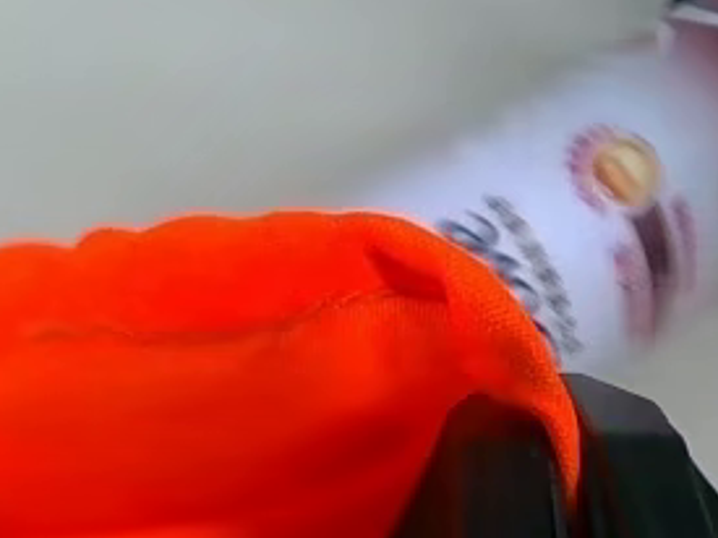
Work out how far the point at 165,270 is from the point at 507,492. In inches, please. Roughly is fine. Roughly 2 inches
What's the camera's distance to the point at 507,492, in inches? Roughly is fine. Roughly 3 inches
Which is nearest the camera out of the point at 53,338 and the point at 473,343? The point at 473,343
